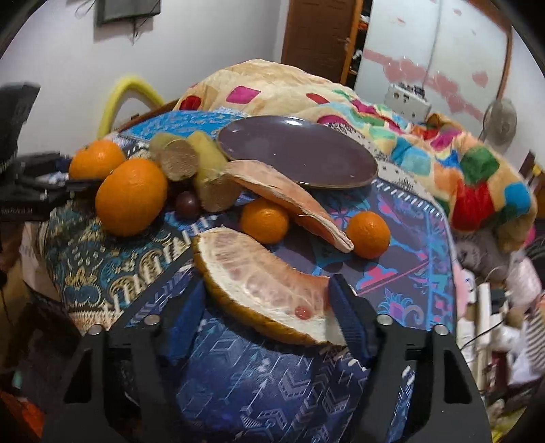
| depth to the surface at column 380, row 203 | 21 centimetres |
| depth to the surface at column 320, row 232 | 14 centimetres |
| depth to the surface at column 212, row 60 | 133 centimetres |
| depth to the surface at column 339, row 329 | 10 centimetres |
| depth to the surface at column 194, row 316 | 9 centimetres |
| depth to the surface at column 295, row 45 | 187 centimetres |
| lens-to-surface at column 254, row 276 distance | 11 centimetres |
